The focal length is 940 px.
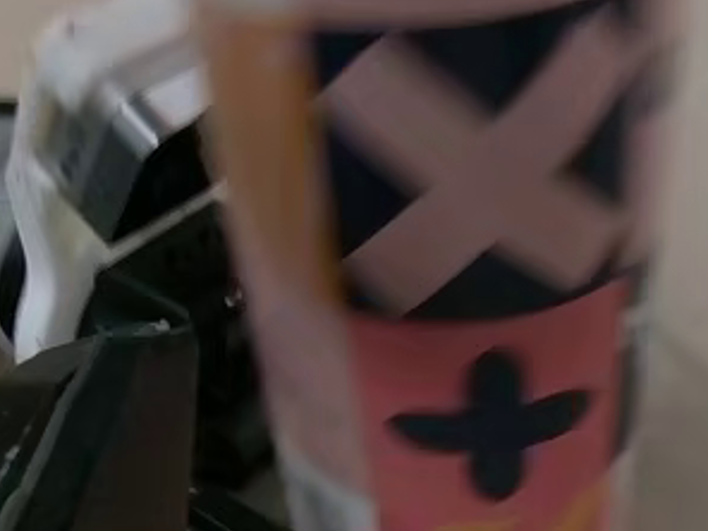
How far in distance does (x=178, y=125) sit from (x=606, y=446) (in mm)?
91

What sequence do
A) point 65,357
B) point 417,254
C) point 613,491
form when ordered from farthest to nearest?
point 613,491
point 417,254
point 65,357

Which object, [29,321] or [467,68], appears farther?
[29,321]

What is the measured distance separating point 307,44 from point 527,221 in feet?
0.112

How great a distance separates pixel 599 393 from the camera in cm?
14.1

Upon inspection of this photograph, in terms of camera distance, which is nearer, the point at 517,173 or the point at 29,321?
the point at 517,173

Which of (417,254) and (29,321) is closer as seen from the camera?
(417,254)

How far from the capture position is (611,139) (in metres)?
0.114

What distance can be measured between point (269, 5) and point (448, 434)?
0.217 ft

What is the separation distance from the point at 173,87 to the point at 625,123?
3.32 inches

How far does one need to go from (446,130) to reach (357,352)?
0.038m

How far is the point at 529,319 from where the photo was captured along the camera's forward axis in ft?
0.408

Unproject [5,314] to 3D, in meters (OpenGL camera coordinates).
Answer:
(-0.088, -0.012, -0.244)

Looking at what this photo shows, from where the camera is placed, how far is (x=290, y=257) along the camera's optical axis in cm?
12.6

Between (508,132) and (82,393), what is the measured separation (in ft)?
0.186

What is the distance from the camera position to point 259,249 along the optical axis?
0.131m

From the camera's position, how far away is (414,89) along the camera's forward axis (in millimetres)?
104

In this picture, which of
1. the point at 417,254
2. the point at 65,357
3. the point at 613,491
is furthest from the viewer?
the point at 613,491

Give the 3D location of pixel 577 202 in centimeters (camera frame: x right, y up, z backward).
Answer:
(2.8, 0.8, -11.6)

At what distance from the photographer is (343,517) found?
15.8 centimetres

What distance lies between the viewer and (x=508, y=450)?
0.457ft

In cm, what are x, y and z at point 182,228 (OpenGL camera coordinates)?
(-3.4, 0.8, -19.3)

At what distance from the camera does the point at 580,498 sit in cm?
15.4
